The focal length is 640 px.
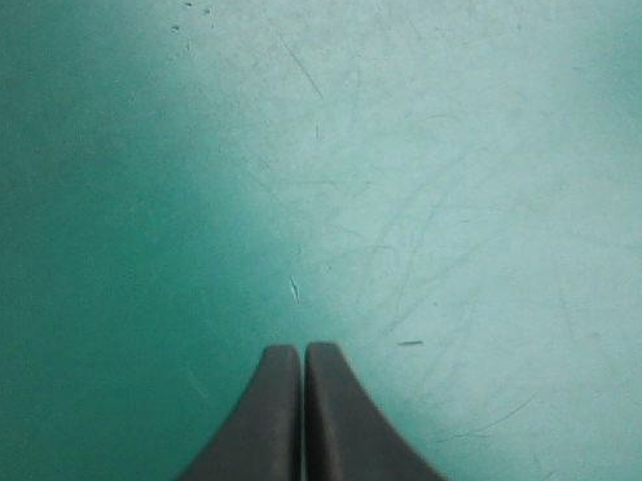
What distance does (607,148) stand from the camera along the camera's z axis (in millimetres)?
268

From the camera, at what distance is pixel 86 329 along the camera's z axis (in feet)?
0.890

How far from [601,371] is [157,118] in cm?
21.4

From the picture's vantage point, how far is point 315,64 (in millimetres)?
292

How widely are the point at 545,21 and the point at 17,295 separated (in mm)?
261

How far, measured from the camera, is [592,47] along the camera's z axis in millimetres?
279

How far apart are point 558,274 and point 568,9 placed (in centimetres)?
11.9

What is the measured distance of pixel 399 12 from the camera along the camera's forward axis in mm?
294

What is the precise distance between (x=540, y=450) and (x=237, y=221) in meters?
0.148

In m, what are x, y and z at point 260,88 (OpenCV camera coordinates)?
(-0.028, -0.070, 0.292)

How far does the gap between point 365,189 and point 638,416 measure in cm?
13.3

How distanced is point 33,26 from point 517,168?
0.241 metres

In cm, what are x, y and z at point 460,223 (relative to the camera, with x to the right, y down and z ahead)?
(5.7, -0.7, 26.6)

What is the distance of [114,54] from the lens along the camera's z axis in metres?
0.304

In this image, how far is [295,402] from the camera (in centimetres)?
9.6

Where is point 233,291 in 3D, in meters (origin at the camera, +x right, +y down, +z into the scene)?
(-0.037, 0.022, 0.269)

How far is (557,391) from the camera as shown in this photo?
0.810 feet

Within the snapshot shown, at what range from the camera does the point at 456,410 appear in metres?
0.249
